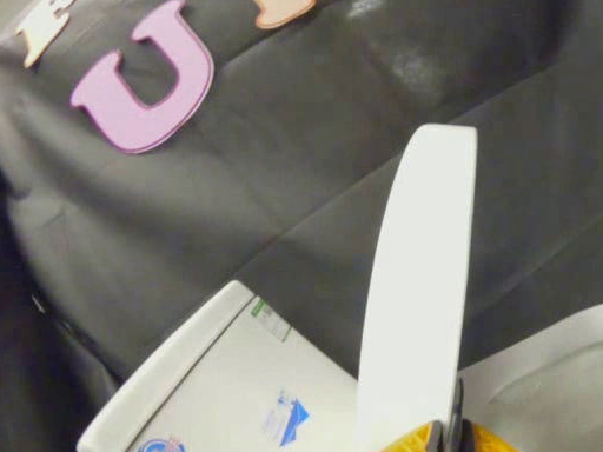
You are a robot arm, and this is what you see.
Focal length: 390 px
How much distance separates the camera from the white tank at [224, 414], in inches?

12.9

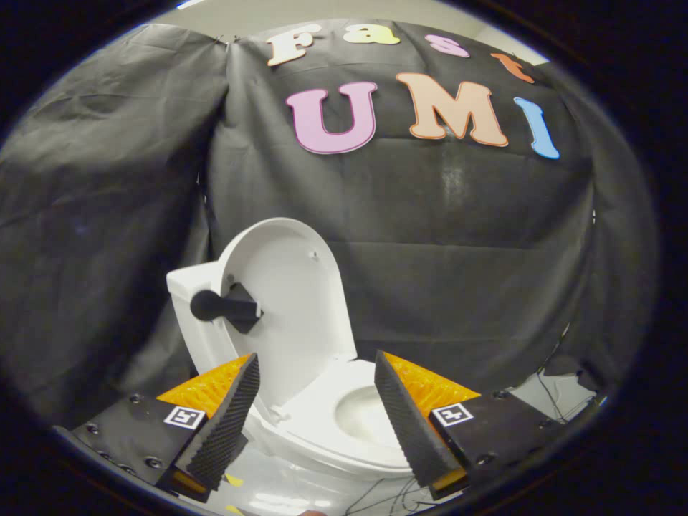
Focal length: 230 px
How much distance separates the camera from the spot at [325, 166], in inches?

27.5

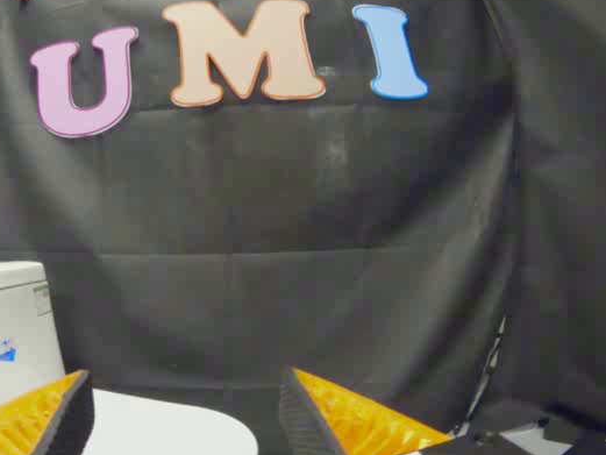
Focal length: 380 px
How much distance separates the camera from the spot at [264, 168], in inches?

31.9

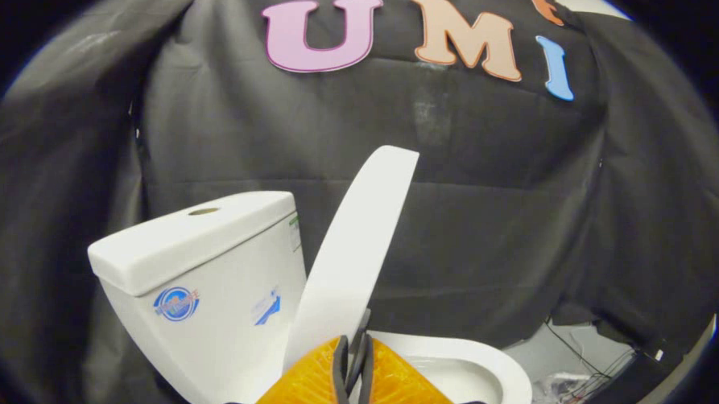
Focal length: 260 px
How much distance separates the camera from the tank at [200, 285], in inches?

8.6

